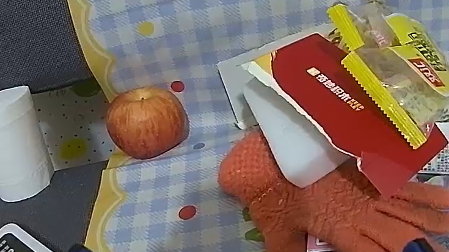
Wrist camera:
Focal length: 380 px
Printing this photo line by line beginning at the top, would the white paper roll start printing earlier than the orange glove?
yes
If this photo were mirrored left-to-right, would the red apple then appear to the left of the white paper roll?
yes
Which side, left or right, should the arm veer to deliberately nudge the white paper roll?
left
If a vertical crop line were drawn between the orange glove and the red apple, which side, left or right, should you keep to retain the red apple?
left
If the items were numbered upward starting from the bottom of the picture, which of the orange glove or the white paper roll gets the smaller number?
the orange glove
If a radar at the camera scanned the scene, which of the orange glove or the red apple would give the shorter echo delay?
the orange glove
